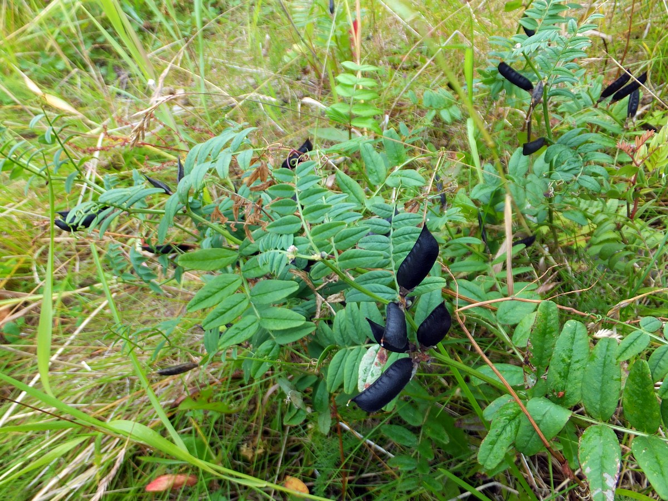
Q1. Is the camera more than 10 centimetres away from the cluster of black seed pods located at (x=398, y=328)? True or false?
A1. true

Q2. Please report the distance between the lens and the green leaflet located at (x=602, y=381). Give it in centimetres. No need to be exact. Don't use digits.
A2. twenty-two centimetres

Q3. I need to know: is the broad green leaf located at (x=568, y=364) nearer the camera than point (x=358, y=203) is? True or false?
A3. true

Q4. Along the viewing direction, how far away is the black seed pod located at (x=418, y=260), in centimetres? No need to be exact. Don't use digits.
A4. twenty-two centimetres

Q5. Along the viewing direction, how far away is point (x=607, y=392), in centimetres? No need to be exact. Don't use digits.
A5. twenty-two centimetres

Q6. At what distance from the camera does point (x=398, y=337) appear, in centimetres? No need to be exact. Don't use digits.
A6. twenty-two centimetres

